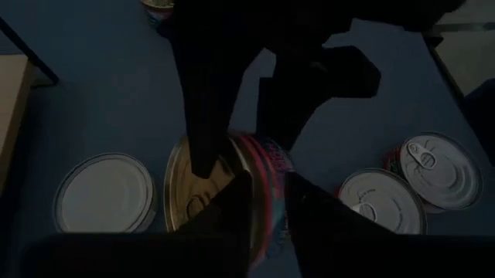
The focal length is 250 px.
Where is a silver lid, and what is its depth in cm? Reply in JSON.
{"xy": [375, 193], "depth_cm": 24.6}
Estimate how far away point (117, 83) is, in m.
0.317
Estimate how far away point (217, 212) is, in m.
0.068
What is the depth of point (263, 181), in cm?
11.8
